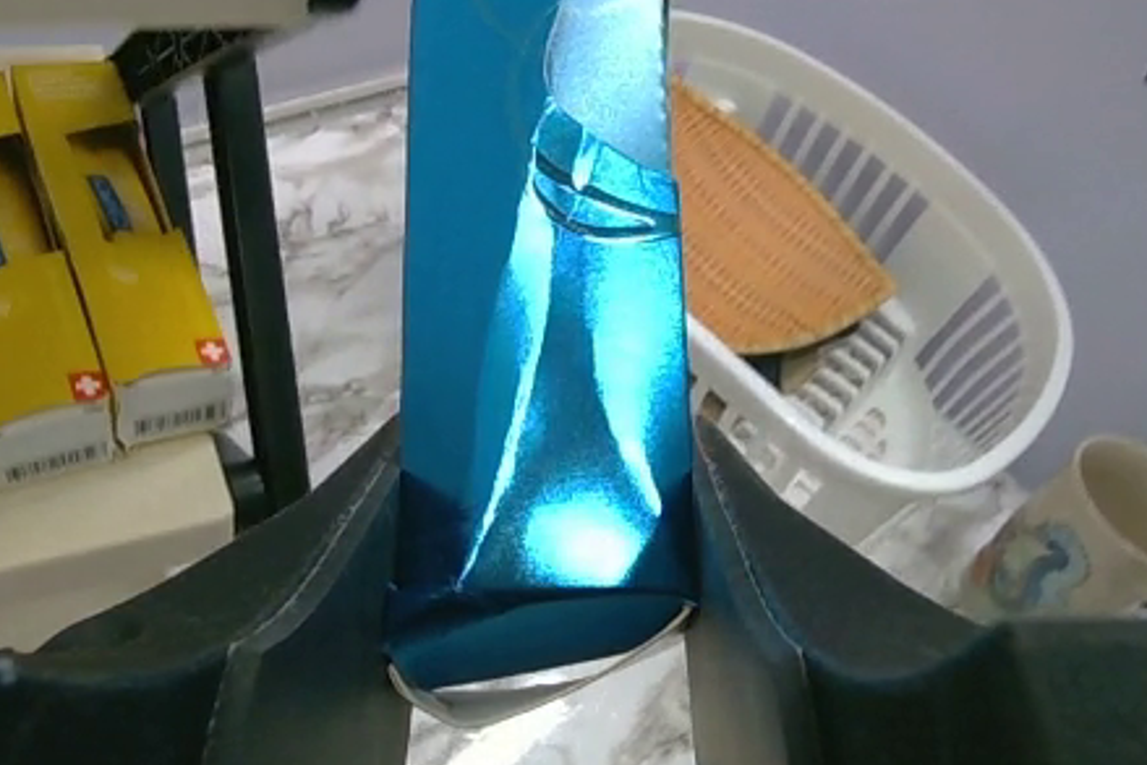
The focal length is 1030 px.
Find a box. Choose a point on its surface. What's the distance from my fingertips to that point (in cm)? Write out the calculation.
Where the fingertips would meet: pixel (561, 437), depth ≈ 14.9 cm
Box: pixel (549, 191), depth ≈ 13.3 cm
Forward = object depth - fingertip depth = 13.3 - 14.9 = -1.6 cm
Right of the fingertips ≈ -0.1 cm
Down from the fingertips ≈ -3.4 cm
Total distance = √(forward² + right² + down²) = √((-1.6)² + (-0.1)² + (-3.4)²) = 3.8 cm
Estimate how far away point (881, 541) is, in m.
0.702
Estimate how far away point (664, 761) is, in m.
0.551
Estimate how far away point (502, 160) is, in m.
0.135
